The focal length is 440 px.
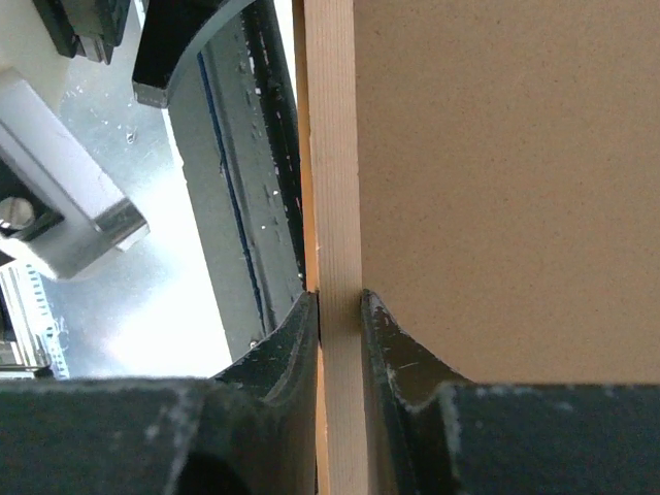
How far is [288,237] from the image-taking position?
0.44 m

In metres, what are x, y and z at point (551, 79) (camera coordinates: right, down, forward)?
(0.086, -0.065, 0.170)

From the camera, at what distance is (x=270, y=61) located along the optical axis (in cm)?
41.0

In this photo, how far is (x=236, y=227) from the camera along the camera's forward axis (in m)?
0.46

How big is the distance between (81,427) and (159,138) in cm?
50.8

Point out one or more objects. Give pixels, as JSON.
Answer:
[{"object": "backing board", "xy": [572, 186]}]

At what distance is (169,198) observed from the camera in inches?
19.85

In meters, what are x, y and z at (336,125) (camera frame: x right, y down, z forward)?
(0.002, -0.032, 0.118)

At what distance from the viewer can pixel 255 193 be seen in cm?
44.4

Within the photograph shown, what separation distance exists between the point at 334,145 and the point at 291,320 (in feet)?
0.16

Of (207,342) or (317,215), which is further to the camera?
(207,342)

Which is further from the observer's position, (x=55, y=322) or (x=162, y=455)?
(x=55, y=322)

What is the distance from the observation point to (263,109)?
42.3cm

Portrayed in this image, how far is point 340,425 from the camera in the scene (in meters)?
0.14

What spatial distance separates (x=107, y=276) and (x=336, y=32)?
0.57 meters

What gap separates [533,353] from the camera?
18.2 centimetres

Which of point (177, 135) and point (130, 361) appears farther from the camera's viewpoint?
point (130, 361)

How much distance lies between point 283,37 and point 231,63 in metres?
0.06
